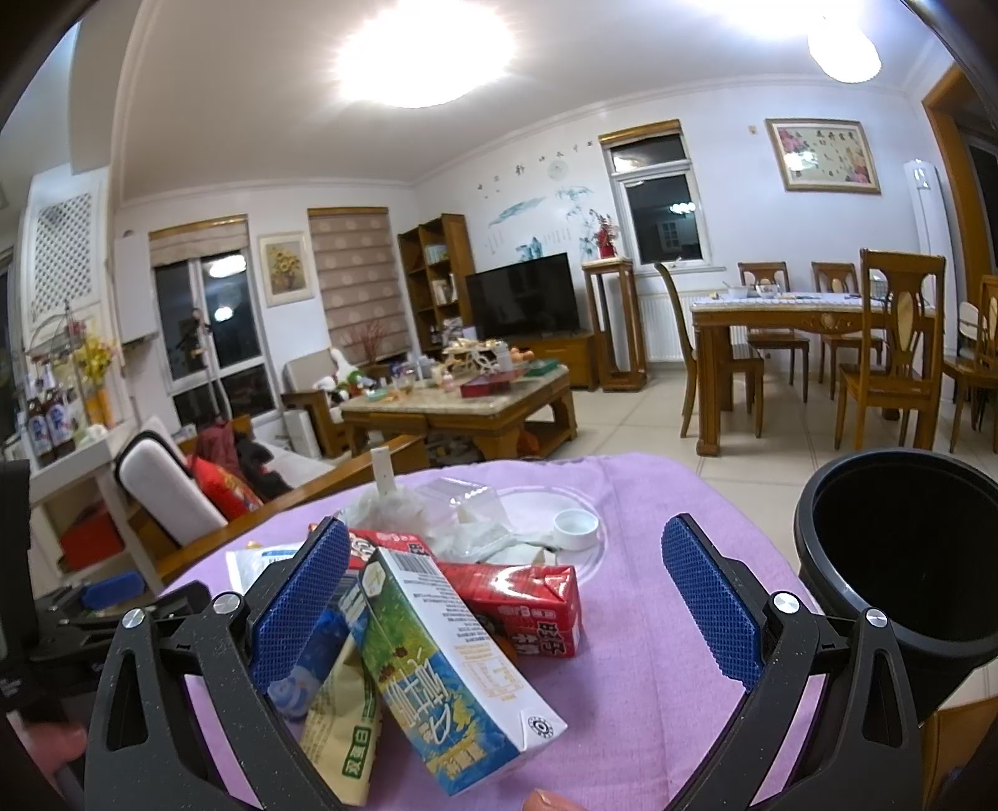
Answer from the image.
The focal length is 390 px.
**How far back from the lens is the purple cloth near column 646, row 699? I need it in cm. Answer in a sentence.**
In camera coordinates, the purple cloth near column 646, row 699 has a depth of 14.8 centimeters.

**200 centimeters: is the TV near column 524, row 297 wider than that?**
no

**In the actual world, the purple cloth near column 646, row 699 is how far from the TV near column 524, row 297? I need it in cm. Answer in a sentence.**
The TV near column 524, row 297 lies at a distance from the purple cloth near column 646, row 699 of about 366.7 centimeters.

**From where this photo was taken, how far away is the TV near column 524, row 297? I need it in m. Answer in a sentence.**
The depth of the TV near column 524, row 297 is 3.578 meters.

